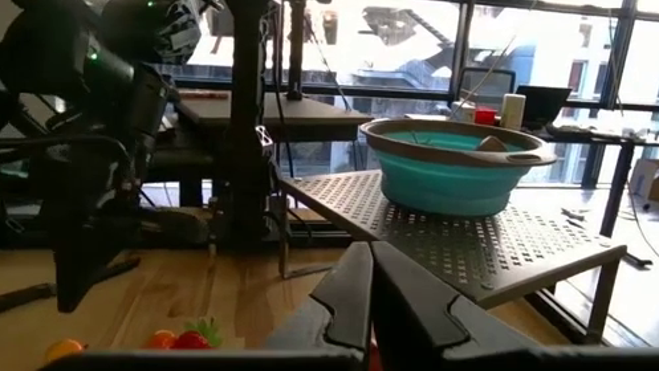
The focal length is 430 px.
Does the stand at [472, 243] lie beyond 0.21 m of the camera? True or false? True
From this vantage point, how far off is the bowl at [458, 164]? 0.4 m
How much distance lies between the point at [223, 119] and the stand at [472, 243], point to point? 0.7 m
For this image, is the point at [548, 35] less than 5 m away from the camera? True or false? True
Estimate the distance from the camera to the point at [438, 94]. 3.5 m
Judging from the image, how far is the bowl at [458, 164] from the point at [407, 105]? 3.2 m
